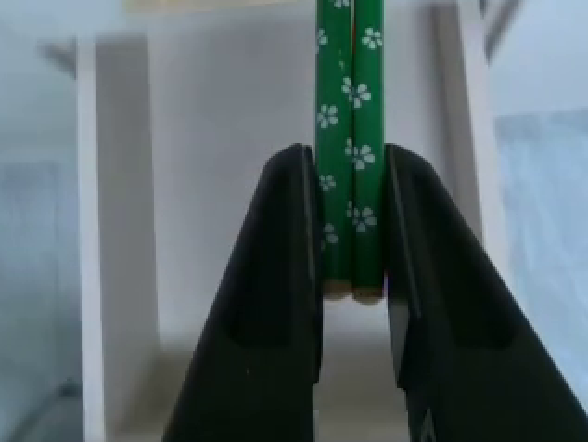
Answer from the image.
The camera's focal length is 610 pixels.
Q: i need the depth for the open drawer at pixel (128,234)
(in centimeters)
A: 59.0 centimeters
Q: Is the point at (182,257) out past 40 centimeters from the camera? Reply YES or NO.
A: YES
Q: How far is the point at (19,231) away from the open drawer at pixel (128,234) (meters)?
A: 0.593 meters
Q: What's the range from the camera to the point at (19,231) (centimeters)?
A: 108.5 centimeters
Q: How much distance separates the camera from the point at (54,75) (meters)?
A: 0.574 meters
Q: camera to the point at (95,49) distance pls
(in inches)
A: 20.2 inches
